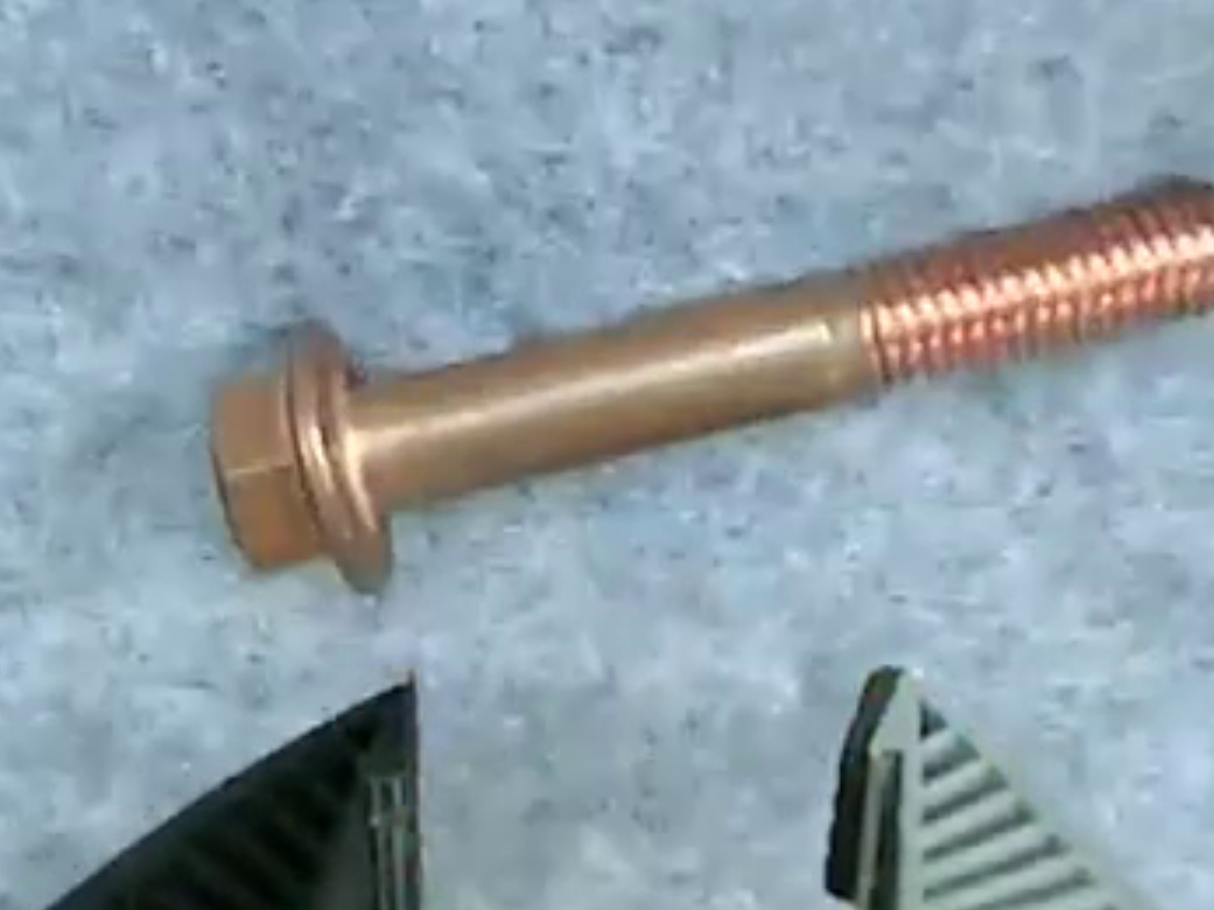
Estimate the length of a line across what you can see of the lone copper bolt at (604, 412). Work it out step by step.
Physical size ~ 7.2 cm
Edge pixels: (216, 478), (1213, 309)
Apparent size = sqrt((1213 - 216)**2 + (478 - 309)**2) = 1011 px
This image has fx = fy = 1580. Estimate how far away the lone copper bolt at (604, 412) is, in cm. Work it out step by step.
Depth = focal length * physical size / apparent size = 1580 * 7.2 / 1011 = 11.3 cm
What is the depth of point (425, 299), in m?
0.118
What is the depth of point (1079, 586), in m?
0.128
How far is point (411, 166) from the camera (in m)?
0.112
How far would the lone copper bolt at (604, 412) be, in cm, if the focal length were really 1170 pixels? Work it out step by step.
Depth = focal length * physical size / apparent size = 1170 * 7.2 / 1011 = 8.3 cm
